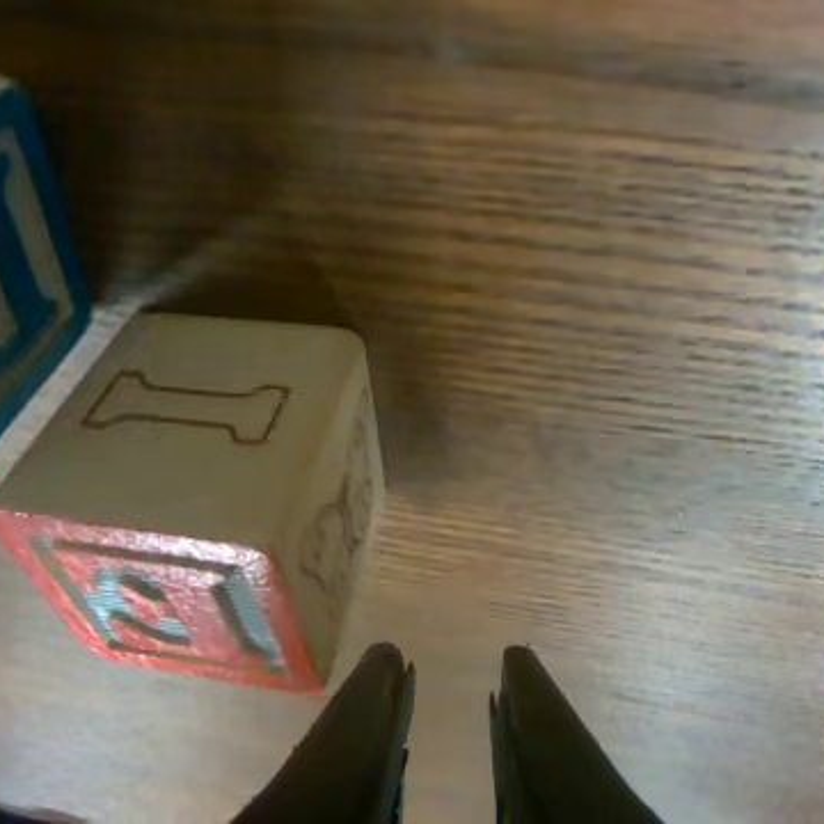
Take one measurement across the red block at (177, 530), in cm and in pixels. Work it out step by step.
Real size ≈ 4.0 cm
Opposite edges: (155, 670), (212, 320)
Size in pixels = √((212 − 155)² + (670 − 320)²) = 355 px
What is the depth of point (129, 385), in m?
0.078
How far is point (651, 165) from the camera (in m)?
0.066
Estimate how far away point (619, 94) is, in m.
0.062
